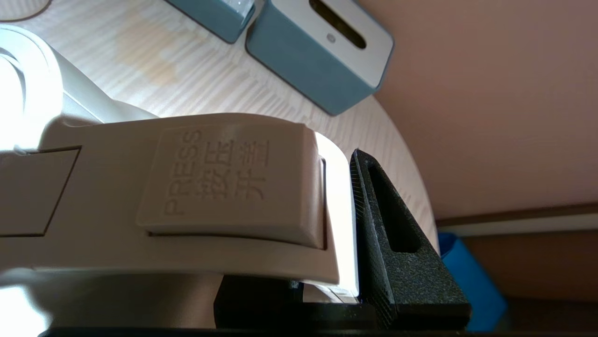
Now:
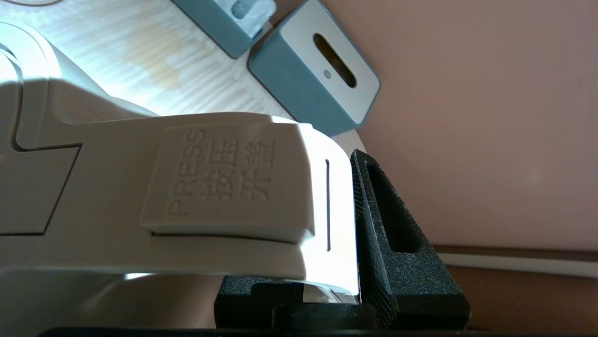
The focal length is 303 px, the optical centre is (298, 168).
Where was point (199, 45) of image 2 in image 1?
[192, 35]
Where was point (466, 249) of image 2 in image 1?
[523, 215]
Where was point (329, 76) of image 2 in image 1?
[333, 41]
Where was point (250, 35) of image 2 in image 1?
[243, 14]
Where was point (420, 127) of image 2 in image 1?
[448, 83]
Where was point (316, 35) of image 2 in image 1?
[313, 1]
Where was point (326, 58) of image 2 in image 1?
[328, 21]
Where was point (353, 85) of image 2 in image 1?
[363, 46]
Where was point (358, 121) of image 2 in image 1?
[374, 85]
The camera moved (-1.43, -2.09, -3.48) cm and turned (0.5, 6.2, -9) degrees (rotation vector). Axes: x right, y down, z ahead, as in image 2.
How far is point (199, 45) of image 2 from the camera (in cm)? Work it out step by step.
Match in image 1: (192, 35)
Lens distortion: small
Without the rotation = (192, 35) rotated by (-0.5, -6.2, 9) degrees = (178, 15)
Disparity in y = 15 − 45 = -30 px
Pixels from centre = 15 − 168 = -153 px
Depth = (focal length × move down − pixels from centre × move ahead) ÷ disparity = (303 × (-2.09) − (-153) × (-3.48)) ÷ (-30) = (-633.27 − 532.44) ÷ (-30) = -1165.71 ÷ (-30) = 38.9 cm
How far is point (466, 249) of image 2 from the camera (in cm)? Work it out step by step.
Match in image 1: (523, 215)
Lens distortion: small
Without the rotation = (523, 215) rotated by (-0.5, -6.2, 9) degrees = (467, 244)
Disparity in y = 244 − 249 = -5 px, too small to triangulate
Depth ≈ 72.9 cm
